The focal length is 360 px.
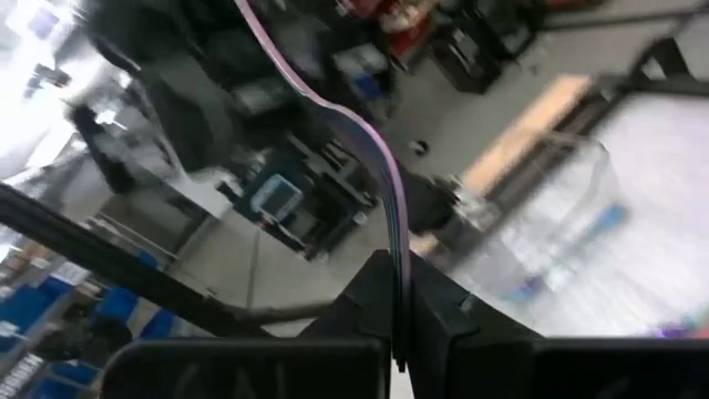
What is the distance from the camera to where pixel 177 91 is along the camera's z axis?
0.185m

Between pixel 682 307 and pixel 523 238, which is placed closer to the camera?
pixel 682 307

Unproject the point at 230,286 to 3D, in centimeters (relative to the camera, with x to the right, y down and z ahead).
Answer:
(-141.1, 96.2, 403.5)

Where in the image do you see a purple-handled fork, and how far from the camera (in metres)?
[370,155], 0.104 metres

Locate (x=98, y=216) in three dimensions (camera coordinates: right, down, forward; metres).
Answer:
(-2.976, 0.176, 4.092)

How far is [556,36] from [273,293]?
301.6 centimetres

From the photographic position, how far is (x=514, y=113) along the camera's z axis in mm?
2273

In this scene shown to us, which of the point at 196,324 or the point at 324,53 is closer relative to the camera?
the point at 324,53

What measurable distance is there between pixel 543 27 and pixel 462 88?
716mm

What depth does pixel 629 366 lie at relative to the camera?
1.37 inches

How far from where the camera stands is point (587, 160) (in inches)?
21.89

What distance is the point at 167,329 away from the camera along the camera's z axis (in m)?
3.555

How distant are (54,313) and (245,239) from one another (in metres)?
2.072

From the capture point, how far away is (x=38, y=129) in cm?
343.0

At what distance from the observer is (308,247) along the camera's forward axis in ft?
9.518

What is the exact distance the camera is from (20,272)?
9.815 feet

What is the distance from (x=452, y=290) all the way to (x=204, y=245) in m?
5.360
